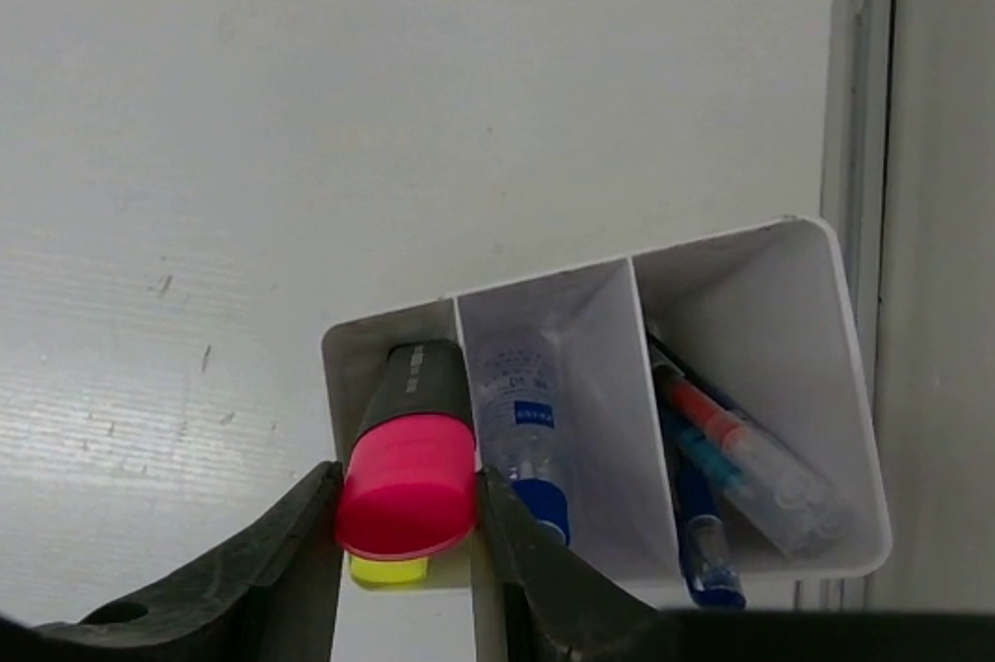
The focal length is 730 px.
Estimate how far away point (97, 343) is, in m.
0.318
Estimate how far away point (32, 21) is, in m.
0.330
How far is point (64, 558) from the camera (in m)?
0.310
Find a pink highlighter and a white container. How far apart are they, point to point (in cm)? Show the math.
Pink highlighter: at (408, 503), depth ≈ 13.3 cm
White container: at (750, 304), depth ≈ 23.1 cm
Offset in the image plane ≈ 11.5 cm
Depth offset = 23.1 - 13.3 = 9.8 cm
Total distance = sqrt(offset in the image plane^2 + depth offset^2) = sqrt(11.5^2 + 9.8^2) = 15.1 cm
